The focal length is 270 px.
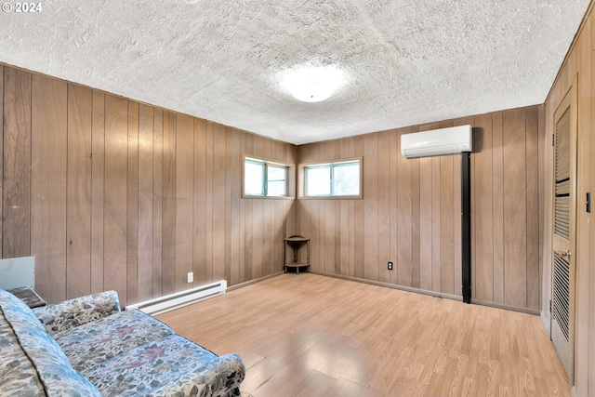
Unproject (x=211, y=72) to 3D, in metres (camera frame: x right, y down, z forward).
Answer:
(-0.72, -1.05, 2.26)

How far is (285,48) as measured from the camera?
6.22 ft

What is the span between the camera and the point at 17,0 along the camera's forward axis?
56.7 inches

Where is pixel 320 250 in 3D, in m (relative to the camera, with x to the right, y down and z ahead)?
(0.40, 0.91, 4.71)

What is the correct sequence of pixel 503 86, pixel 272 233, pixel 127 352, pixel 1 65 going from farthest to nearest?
pixel 272 233 > pixel 503 86 > pixel 1 65 > pixel 127 352

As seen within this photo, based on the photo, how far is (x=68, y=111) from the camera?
2.41 metres

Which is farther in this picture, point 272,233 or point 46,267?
point 272,233

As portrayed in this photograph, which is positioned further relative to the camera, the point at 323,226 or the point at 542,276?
the point at 323,226

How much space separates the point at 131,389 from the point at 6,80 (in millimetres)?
2488

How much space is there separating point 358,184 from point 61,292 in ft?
12.4

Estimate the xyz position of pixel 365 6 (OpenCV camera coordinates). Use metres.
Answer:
(0.38, -1.06, 1.50)

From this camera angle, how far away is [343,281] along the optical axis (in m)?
4.30

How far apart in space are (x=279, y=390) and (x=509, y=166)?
10.8 feet

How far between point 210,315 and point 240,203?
160 cm

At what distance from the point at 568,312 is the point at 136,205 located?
3781 mm

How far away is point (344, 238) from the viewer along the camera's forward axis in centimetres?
442

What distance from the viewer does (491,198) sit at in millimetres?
3213

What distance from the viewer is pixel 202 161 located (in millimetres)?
3506

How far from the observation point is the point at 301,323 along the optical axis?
9.13ft

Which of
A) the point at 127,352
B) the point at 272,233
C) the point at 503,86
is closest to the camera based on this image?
the point at 127,352

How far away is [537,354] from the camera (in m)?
2.16

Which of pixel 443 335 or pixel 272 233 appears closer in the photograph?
pixel 443 335

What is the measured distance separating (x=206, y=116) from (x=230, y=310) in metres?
2.36
